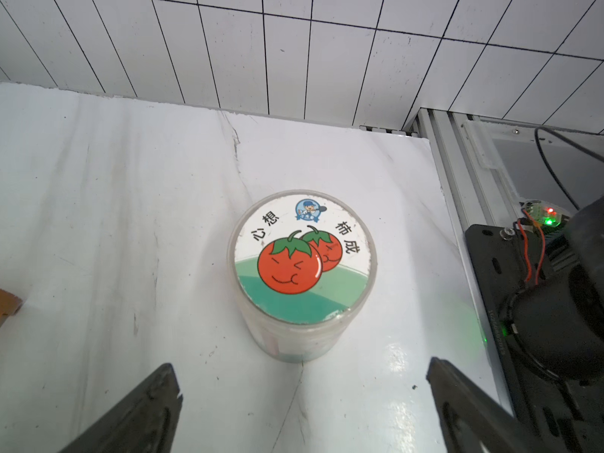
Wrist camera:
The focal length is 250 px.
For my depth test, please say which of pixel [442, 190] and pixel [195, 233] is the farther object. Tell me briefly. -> Pixel [442, 190] is farther.
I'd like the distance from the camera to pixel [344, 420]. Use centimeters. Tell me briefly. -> Depth: 16.8 cm.
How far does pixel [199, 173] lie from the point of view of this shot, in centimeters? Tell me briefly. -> Estimated at 27.0 cm.
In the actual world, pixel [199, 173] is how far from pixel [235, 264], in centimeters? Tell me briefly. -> Roughly 17.7 cm.
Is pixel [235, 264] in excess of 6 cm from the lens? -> yes
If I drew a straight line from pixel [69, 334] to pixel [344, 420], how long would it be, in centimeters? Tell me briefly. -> Straight line: 19.9 cm.
